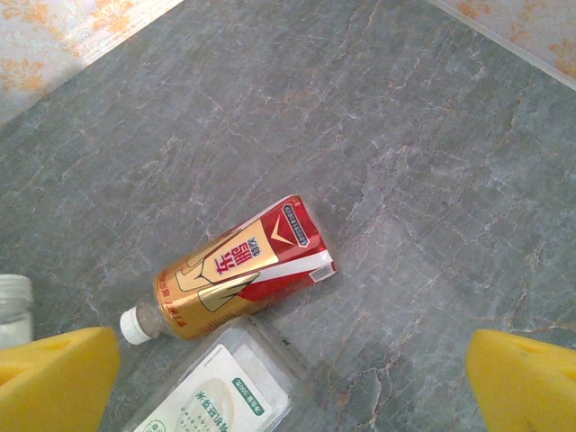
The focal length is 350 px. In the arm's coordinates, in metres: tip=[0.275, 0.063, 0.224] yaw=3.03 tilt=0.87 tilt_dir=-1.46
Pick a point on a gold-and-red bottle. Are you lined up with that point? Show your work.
Gold-and-red bottle: pixel (274, 256)
Spot straight below the gripper: (357, 353)
Gap right in the image ~ -0.050 m
Gap up in the image ~ 0.067 m
Image right, in the arm's axes = (cos(yaw), sin(yaw)) = (cos(3.03), sin(3.03)) = (-0.994, 0.111)
Image up, in the arm's axes = (-sin(yaw), cos(yaw)) = (-0.111, -0.994)
Move = gap right * image right + gap up * image up = -0.050 * (-0.994, 0.111) + 0.067 * (-0.111, -0.994) = (0.042, -0.072) m
New position = tip + move = (0.275, 0.063) + (0.042, -0.072) = (0.317, -0.009) m
Length of the move = sqrt(0.042**2 + (-0.072)**2) = 0.083 m
Lined up (within 0.02 m)? 0.083 >= 0.02, so no
